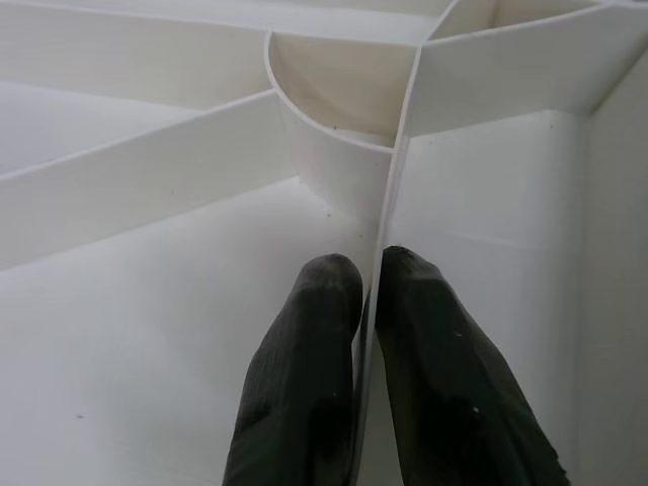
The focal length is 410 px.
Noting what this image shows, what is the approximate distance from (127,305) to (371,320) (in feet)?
0.270

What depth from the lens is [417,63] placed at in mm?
110

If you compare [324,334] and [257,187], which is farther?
[257,187]

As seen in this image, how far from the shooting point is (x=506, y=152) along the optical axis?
12.7 cm

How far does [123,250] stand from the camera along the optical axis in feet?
0.439

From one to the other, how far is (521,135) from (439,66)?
3.7cm

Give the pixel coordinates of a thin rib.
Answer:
(382, 233)

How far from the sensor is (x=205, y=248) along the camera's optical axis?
0.130 metres

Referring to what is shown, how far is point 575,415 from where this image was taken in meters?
0.092

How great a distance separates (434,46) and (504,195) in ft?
0.157

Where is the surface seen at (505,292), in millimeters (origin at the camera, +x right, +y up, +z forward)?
(48, -14, 110)

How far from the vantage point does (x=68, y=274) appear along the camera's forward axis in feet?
0.437

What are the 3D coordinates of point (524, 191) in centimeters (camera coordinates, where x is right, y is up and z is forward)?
(5.9, 1.5, 12.2)

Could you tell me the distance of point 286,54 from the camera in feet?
0.387

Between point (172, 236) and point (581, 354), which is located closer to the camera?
point (581, 354)

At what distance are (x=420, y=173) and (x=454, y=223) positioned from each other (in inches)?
0.73

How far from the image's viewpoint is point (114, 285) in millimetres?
130

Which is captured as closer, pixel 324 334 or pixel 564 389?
pixel 324 334
